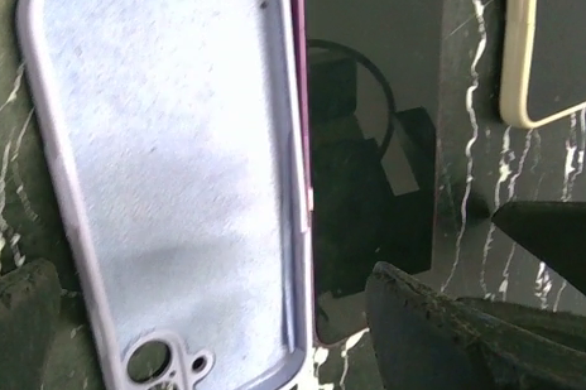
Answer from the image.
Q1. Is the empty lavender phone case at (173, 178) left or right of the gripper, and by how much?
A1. 0.011 m to the left

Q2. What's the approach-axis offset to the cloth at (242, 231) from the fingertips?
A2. can't see any cloth

